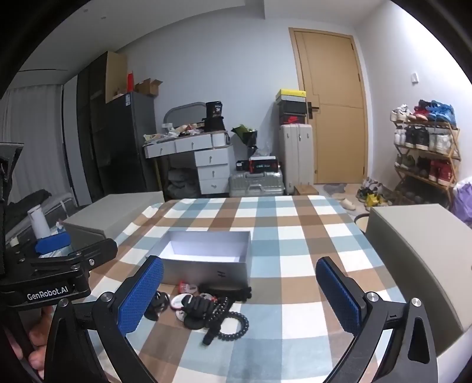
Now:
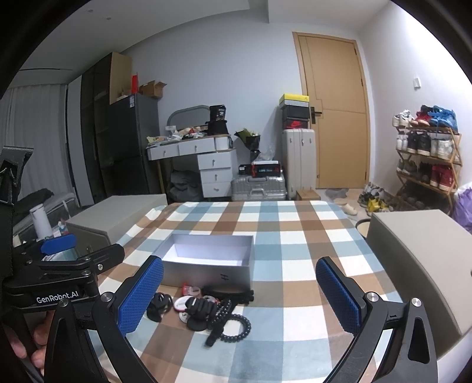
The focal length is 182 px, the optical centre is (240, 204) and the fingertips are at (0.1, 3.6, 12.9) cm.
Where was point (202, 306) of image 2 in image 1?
[198, 304]
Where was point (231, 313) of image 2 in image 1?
[228, 311]
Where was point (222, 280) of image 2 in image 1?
[219, 277]
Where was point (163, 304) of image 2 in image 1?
[159, 302]
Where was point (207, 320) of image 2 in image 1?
[204, 318]
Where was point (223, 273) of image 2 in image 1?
[220, 270]
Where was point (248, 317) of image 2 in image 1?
[246, 315]
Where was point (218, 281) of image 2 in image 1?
[215, 278]
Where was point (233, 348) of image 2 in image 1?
[231, 347]
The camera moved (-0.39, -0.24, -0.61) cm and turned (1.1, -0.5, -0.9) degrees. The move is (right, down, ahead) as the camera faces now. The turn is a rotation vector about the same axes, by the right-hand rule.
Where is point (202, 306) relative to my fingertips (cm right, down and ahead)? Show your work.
Same point in image 1: (198, 304)
Lens distortion: too large to triangulate
Depth by eye ~ 21.5 cm
Right of the camera ~ -5.2 cm
Down from the camera ~ 13.8 cm
From the fingertips = (right, down, depth) - fingertips = (-5.2, 13.8, 21.5) - (0.1, 3.6, 12.9) = (-5.3, 10.2, 8.6) cm
Between the fingers? no
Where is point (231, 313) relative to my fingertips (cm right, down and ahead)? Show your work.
Same point in image 1: (228, 311)
Lens distortion: too large to triangulate
Depth by eye ~ 23.8 cm
Right of the camera ~ -1.4 cm
Down from the camera ~ 16.4 cm
From the fingertips = (right, down, depth) - fingertips = (-1.4, 16.4, 23.8) - (0.1, 3.6, 12.9) = (-1.5, 12.8, 10.9) cm
Between the fingers? no
